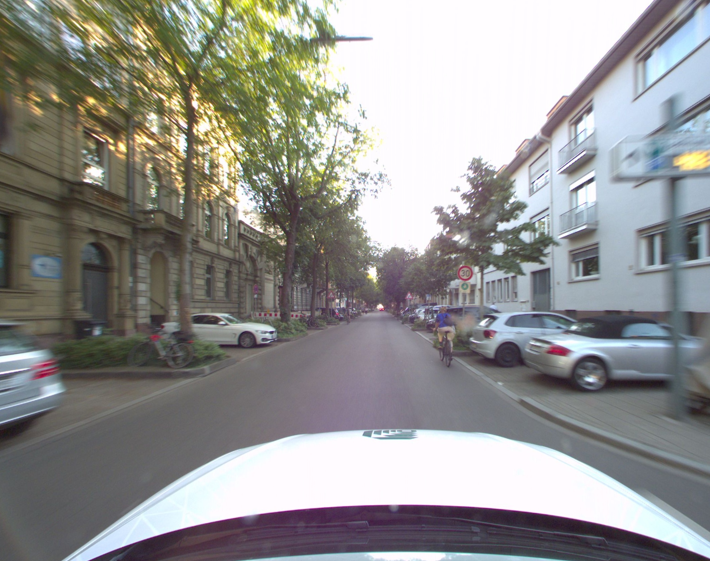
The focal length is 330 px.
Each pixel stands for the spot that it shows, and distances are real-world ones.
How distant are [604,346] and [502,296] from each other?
19.1 metres

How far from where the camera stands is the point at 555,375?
5.74m

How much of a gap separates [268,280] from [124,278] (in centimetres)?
1766

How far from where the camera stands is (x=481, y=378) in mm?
7130

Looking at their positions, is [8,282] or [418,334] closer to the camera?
[8,282]

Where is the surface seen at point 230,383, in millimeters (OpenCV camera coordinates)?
(-2615, 2180, 7168)

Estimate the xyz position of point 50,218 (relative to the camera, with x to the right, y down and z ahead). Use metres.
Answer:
(-9.86, -1.92, 12.00)

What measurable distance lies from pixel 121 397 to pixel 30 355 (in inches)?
95.1

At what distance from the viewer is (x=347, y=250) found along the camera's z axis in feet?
79.4

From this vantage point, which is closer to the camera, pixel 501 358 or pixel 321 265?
pixel 501 358

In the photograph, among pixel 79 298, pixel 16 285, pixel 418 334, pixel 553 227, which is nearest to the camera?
pixel 16 285

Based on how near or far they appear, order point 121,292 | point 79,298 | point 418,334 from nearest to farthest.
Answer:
point 79,298 < point 121,292 < point 418,334

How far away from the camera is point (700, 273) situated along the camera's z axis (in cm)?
844

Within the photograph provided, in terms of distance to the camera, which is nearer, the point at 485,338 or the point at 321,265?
the point at 485,338

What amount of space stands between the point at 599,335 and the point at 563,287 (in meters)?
11.2

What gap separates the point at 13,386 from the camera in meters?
3.95

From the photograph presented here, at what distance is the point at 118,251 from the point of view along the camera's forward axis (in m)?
14.6

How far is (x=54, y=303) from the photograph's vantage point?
39.2 ft

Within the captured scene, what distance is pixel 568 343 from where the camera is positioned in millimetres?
5786

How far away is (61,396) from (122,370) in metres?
3.97

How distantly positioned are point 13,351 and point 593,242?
16.9 metres

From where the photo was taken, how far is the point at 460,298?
36.3 meters

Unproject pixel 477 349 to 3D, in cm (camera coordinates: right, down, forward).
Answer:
(340, 188, 863)
